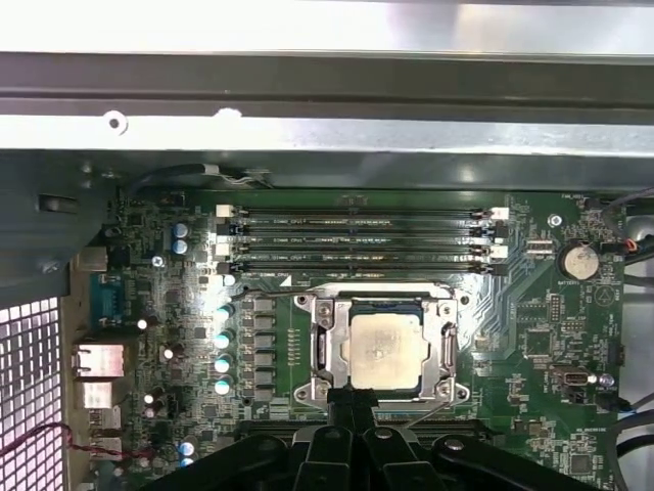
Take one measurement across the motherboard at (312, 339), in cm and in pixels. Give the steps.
Real size ~ 28.5 cm
Edge pixels: (130, 339), (619, 339)
Size in the image = 619 - 130 = 489 px
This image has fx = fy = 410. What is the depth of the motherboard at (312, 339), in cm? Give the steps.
Depth = focal length * real size / size in the image = 410 * 28.5 / 489 = 23.9 cm
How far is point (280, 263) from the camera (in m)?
0.23
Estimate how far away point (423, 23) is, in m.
0.25
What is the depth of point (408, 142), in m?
0.08
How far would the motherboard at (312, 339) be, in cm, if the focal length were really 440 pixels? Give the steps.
Depth = focal length * real size / size in the image = 440 * 28.5 / 489 = 25.6 cm
